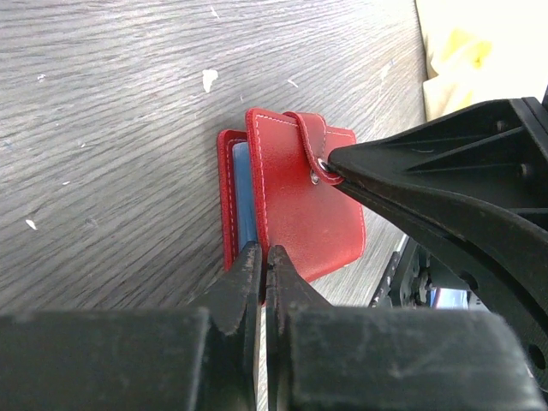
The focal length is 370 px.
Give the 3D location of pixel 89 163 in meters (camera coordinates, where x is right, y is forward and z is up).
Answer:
(-0.051, 0.101, 0.012)

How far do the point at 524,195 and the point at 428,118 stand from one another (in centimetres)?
35.9

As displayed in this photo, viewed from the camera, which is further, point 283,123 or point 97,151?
point 283,123

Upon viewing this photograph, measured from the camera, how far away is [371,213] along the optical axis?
0.960 feet

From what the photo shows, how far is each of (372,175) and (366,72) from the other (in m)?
0.163

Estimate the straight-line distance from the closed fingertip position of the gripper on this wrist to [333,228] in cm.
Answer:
5.3

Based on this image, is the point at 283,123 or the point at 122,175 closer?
the point at 122,175

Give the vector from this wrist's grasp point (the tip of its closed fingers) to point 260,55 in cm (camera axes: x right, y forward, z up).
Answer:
(-0.1, 2.2, 8.8)

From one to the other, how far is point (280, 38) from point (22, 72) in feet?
0.418

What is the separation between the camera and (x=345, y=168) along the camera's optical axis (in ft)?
0.546

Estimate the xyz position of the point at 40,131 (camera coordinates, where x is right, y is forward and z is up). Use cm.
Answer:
(-5.8, 9.1, 1.9)

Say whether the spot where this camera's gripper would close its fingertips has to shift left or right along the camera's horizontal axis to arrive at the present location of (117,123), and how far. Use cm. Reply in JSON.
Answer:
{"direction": "left", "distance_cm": 4.2}

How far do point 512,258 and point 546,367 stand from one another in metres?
0.034

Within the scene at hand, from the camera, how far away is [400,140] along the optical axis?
0.170 meters

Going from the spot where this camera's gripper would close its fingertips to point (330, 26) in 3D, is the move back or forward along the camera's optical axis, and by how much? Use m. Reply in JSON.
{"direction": "forward", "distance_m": 0.085}

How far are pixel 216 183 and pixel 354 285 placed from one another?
0.156m

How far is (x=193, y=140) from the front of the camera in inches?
5.30

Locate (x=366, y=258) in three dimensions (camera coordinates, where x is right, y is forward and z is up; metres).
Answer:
(0.071, 0.282, -0.040)

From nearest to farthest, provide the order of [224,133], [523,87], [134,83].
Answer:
[134,83] < [224,133] < [523,87]

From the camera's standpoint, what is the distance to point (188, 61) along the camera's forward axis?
13.3 centimetres

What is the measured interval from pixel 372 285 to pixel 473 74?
293mm

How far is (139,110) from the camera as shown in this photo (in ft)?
0.378

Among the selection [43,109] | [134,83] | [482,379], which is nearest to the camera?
[482,379]

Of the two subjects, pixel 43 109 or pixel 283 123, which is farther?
pixel 283 123

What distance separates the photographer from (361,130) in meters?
0.277

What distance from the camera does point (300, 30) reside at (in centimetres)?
20.2

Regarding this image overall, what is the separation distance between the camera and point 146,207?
117 millimetres
